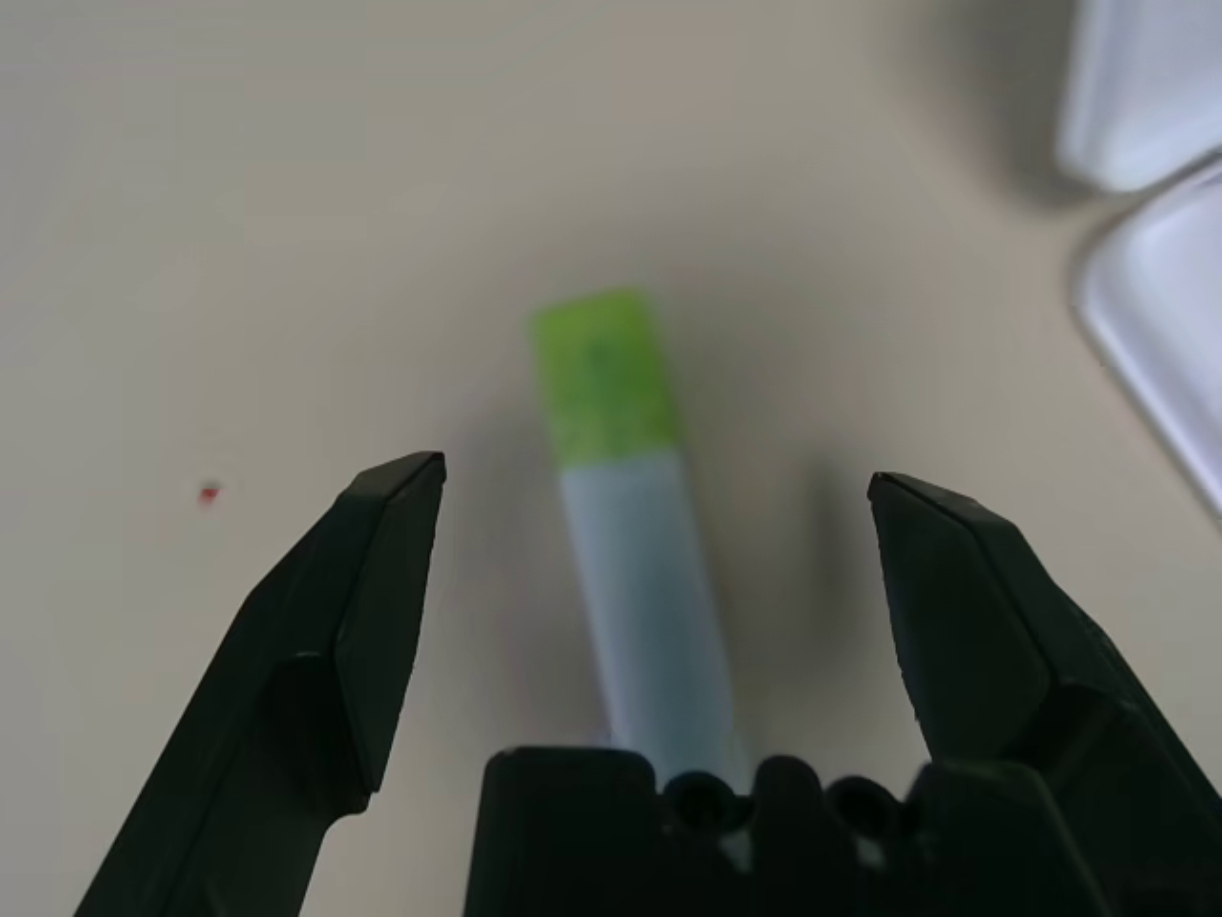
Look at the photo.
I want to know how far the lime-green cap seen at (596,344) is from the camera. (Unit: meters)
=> 0.154
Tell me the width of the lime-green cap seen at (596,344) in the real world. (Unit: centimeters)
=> 2.5
